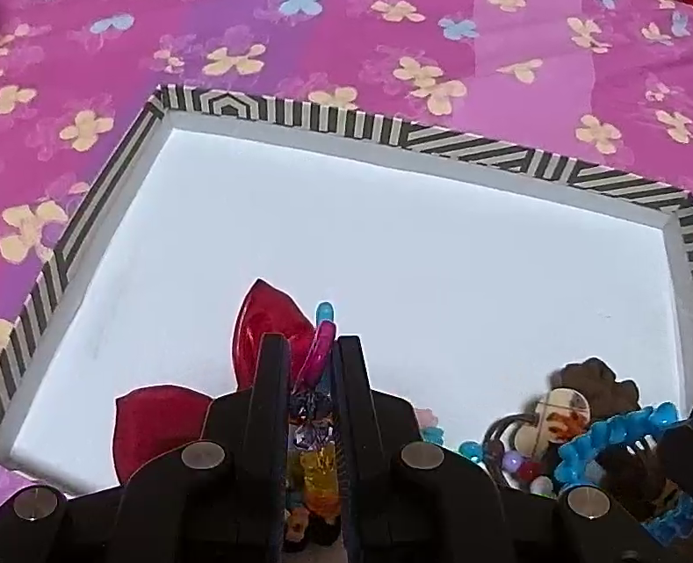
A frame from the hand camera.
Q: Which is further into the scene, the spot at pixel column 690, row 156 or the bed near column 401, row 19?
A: The bed near column 401, row 19 is the farther one.
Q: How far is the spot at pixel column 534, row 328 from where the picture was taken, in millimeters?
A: 262 millimeters or so.
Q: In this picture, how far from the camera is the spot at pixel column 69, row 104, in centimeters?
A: Estimated at 33.1 centimeters.
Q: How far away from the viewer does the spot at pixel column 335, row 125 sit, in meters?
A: It's 0.293 meters away.
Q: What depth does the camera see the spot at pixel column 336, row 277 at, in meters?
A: Roughly 0.270 meters from the viewpoint.
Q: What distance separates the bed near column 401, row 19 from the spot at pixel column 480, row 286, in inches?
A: Approximately 10.4 inches.
